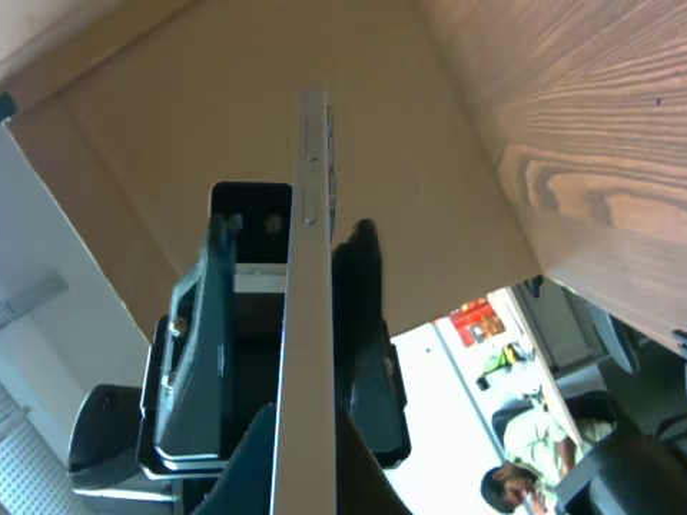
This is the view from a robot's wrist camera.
Of point (452,415) and point (606,150), which sits deeper in the scene? Point (452,415).
how far away is point (431,366) from the camera in this shot
Answer in centimeters. Round it. Don't use digits. Two hundred thirty-five centimetres.
Assess if point (0,249) is at a larger distance from the camera than point (586,102). (yes/no) Yes.
Distance from camera to point (78,344): does it exceed 360 centimetres? (yes/no) No.
Estimate depth: point (558,457). Answer in centimeters. Round it. Don't use digits. Two hundred seventeen centimetres.
how far apart point (78,344) and point (452,415)
Answer in centimeters. Round it. Don't use digits. Two hundred four centimetres.
